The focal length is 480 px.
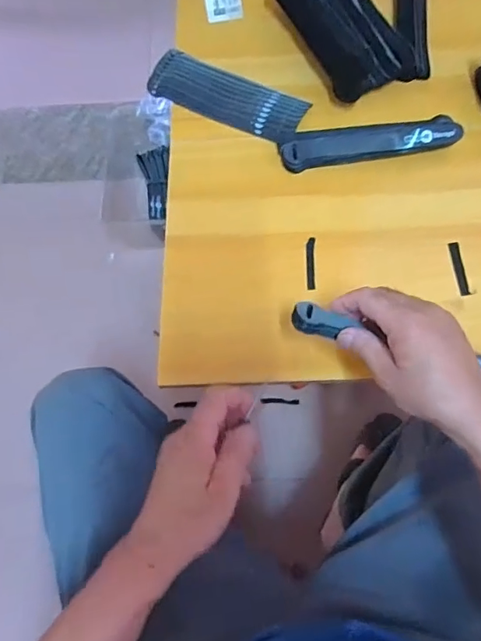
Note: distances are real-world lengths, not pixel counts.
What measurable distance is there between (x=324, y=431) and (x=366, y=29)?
0.646m

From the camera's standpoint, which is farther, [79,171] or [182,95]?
[79,171]

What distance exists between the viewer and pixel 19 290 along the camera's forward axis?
1.034m

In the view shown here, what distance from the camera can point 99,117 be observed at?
4.014 ft

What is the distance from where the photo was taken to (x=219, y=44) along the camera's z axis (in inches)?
24.41

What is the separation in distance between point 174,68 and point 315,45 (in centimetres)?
17.6

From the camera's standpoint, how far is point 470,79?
1.889 feet

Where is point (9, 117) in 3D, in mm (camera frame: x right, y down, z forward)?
(-598, -525, 1245)

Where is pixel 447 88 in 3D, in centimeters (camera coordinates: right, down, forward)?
(25.6, -28.7, 57.6)

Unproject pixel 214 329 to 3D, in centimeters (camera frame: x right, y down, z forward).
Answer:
(-2.6, 0.9, 48.9)

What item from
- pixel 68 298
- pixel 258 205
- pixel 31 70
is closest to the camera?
pixel 258 205

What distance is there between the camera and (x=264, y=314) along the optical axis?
496 mm

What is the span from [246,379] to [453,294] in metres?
0.230

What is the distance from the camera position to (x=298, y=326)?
42.3 cm

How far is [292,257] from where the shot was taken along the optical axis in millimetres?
513

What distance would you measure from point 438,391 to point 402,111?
382 mm

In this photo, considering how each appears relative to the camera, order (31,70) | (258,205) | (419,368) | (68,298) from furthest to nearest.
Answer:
1. (31,70)
2. (68,298)
3. (258,205)
4. (419,368)

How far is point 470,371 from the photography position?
35.0 cm

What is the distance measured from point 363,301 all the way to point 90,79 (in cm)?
221.5

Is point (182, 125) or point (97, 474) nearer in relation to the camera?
point (97, 474)

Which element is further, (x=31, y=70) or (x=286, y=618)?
(x=31, y=70)

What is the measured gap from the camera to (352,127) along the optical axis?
54.0 cm

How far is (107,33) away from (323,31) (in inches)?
76.35
